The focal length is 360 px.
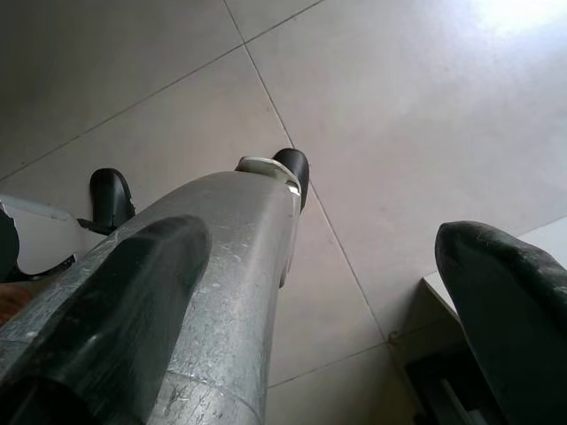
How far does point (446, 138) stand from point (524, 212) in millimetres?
190

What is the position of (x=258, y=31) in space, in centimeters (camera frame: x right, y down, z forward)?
(-4.3, -30.8, 61.9)

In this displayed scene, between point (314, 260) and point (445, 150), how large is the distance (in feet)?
0.994

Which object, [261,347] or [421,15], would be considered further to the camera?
[421,15]

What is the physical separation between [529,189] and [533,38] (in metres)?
0.249

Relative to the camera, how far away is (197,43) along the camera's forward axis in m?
0.626

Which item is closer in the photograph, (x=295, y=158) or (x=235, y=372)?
(x=235, y=372)

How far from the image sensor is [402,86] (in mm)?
616

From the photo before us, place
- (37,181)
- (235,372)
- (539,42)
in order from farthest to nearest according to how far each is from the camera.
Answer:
(37,181), (539,42), (235,372)

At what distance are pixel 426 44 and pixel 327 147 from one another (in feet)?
0.781

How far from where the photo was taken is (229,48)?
62.6 cm

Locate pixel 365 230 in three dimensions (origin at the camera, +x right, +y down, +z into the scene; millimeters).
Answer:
(150, 40, 655)

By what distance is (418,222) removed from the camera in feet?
2.117

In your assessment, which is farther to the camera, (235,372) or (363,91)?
(363,91)

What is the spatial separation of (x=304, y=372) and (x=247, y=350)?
0.663m

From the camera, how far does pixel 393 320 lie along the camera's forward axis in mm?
671

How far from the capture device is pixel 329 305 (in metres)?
0.681

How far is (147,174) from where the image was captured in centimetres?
67.0

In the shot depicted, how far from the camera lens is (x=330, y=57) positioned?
0.618m

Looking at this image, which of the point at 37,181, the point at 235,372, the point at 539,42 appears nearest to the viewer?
the point at 235,372

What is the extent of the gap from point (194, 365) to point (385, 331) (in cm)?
65.0

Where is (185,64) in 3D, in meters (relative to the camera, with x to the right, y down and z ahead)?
(-0.174, -0.257, 0.635)

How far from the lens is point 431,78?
0.611 m
